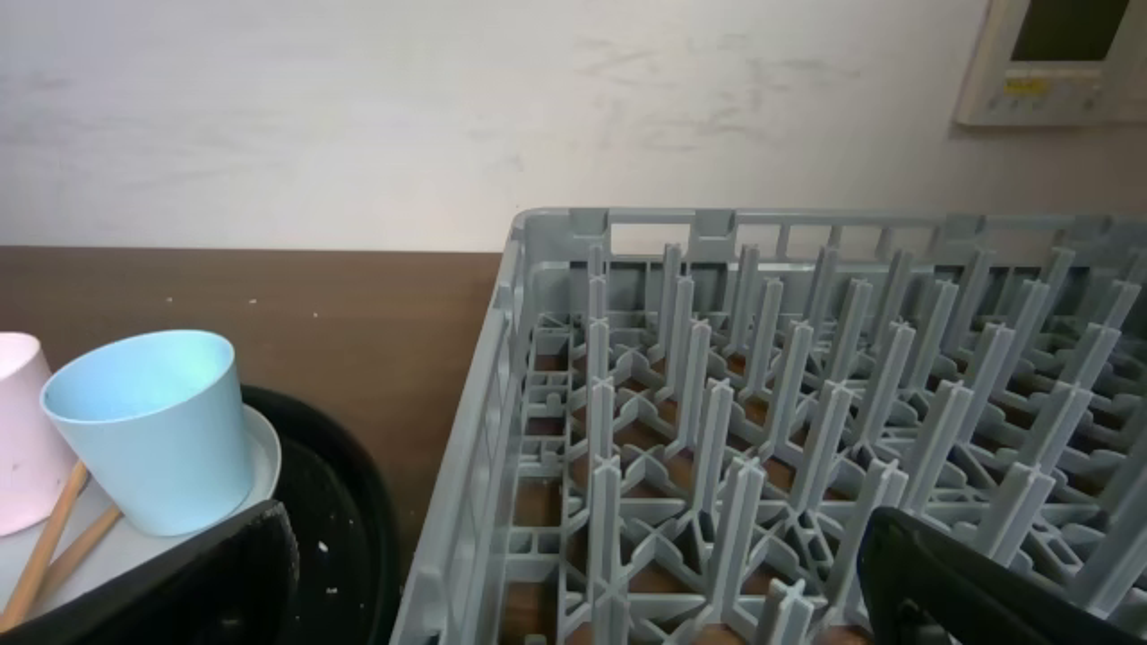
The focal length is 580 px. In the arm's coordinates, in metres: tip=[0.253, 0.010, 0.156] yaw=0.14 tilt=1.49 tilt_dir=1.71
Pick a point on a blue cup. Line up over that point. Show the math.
Blue cup: pixel (126, 378)
Spot straight below the gripper: below the image
Offset right in the image ≈ -0.227 m
Offset up in the image ≈ 0.174 m
Image right, in the arm's axes = (cos(yaw), sin(yaw)) = (cos(0.14), sin(0.14)) = (0.990, 0.140)
Image up, in the arm's axes = (-sin(yaw), cos(yaw)) = (-0.140, 0.990)
Move = offset right · image right + offset up · image up = -0.227 · (0.990, 0.140) + 0.174 · (-0.140, 0.990) = (-0.249, 0.140) m
Target = tip + move = (0.253, 0.010) + (-0.249, 0.140) = (0.004, 0.150) m
Distance to move = √((-0.249)² + 0.140²) = 0.286 m
Lined up before moving (within 0.02 m)? 0.286 ≥ 0.02, so no
